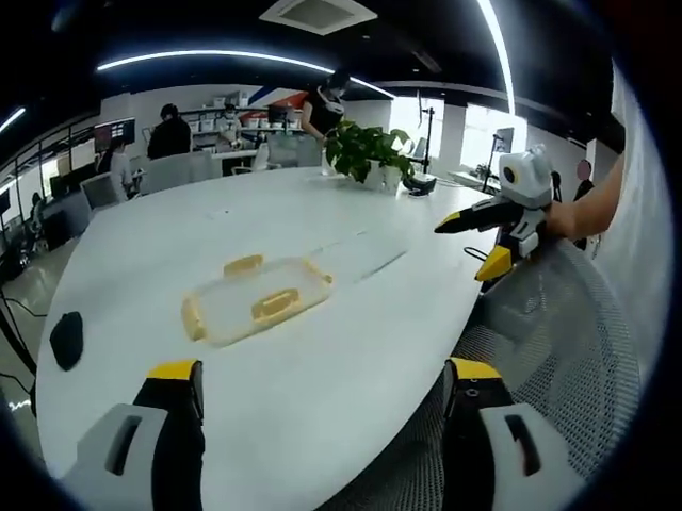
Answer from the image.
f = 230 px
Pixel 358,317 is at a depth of 267 mm.
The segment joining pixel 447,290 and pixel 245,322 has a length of 299 mm.
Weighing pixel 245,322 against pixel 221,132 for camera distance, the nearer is pixel 245,322.
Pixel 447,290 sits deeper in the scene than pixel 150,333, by 138 mm.
